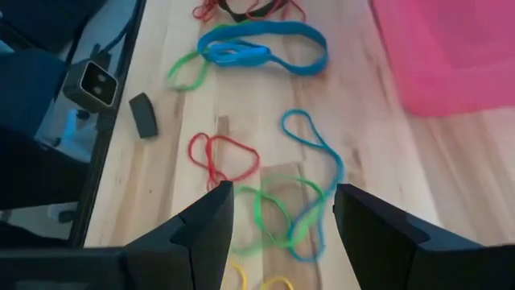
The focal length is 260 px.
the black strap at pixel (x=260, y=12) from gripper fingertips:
28.1cm
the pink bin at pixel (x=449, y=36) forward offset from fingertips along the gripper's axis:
16.8cm
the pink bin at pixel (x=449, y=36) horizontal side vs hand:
Right
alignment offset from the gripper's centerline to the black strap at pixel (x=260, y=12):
1.3cm left, 9.7cm up
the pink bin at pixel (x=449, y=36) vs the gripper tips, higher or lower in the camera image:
Higher
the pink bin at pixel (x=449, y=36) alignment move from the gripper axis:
16.5cm right, 6.6cm up
